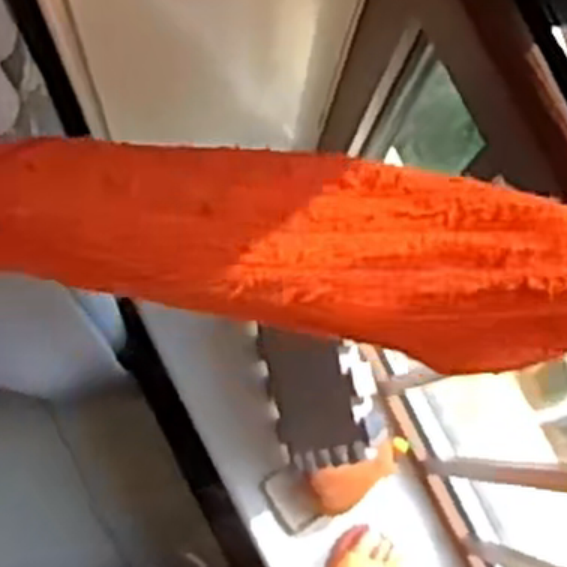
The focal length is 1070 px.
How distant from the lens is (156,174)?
0.388m

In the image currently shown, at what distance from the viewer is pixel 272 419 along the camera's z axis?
139.7cm

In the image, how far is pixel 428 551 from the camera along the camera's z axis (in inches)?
54.98

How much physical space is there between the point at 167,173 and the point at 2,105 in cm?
18.9

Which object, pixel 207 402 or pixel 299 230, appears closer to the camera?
pixel 299 230

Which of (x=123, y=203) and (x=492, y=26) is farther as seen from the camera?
(x=492, y=26)

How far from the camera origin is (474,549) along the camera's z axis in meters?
1.409

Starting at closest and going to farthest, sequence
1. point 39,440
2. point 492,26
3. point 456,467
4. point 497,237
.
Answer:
point 497,237 < point 492,26 < point 456,467 < point 39,440

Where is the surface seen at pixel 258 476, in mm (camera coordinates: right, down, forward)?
(-32, 253, 1405)

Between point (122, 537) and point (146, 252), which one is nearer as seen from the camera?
point (146, 252)

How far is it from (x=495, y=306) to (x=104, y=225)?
0.137 m

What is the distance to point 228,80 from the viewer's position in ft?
3.929

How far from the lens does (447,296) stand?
1.200 ft

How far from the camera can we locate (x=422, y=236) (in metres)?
0.377

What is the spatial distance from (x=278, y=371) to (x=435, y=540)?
1.005 ft

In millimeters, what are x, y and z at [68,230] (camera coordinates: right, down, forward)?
(-74, -18, 373)

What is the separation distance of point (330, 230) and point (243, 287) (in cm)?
3.7

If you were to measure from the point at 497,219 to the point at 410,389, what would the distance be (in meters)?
1.041

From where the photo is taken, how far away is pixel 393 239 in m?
0.379

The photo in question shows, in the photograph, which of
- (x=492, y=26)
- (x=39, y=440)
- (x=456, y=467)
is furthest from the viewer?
(x=39, y=440)

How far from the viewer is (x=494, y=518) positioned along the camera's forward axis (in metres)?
1.435

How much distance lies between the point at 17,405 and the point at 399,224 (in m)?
1.473

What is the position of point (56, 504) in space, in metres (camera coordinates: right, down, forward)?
(-0.372, 0.363, 1.767)
